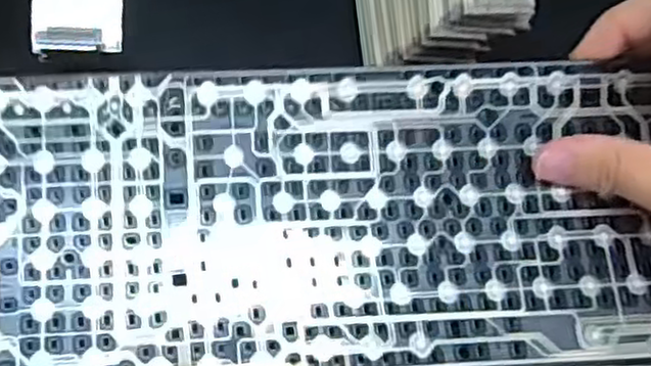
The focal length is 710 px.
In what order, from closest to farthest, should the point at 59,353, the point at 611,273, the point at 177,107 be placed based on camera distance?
the point at 59,353
the point at 177,107
the point at 611,273

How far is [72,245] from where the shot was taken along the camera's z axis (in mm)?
261

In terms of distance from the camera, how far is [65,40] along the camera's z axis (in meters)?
0.302

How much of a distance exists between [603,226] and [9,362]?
0.239 meters

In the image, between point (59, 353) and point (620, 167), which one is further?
point (620, 167)

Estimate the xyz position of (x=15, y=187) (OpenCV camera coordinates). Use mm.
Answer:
(-121, 2, 261)

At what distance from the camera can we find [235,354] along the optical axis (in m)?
0.264

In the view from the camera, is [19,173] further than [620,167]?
No

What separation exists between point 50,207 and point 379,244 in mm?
130

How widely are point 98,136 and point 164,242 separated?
0.163ft

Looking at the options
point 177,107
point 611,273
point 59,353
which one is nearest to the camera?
point 59,353

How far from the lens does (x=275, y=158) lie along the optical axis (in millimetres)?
287

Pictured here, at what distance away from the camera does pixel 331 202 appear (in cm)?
29.1

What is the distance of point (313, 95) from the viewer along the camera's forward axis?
0.292 metres

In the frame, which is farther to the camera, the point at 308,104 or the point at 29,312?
the point at 308,104

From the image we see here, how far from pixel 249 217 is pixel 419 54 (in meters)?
0.117

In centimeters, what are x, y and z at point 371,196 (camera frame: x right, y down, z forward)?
(1.6, 0.5, 29.5)

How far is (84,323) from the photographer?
25.5 centimetres

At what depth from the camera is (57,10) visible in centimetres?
30.0

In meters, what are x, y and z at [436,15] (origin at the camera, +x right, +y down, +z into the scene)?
(0.047, -0.075, 0.330)

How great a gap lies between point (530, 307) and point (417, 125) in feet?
0.272

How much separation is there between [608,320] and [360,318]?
9.8 centimetres

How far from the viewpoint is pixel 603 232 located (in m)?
0.315
